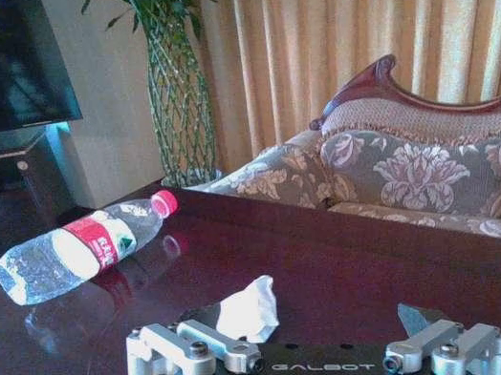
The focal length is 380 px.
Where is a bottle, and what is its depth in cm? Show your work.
Location: (77, 250)
Edges: (77, 219), (100, 272)
Size in pixels = sqrt((100 - 77)^2 + (272 - 219)^2) = 58 px
True size ≈ 6.3 cm
Depth = focal length * true size / size in pixels = 380 * 6.3 / 58 = 41.3 cm
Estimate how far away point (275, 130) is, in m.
2.463
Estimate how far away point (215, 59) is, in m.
2.443
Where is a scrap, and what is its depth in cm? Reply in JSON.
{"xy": [249, 311], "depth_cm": 29.1}
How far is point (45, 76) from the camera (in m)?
1.854
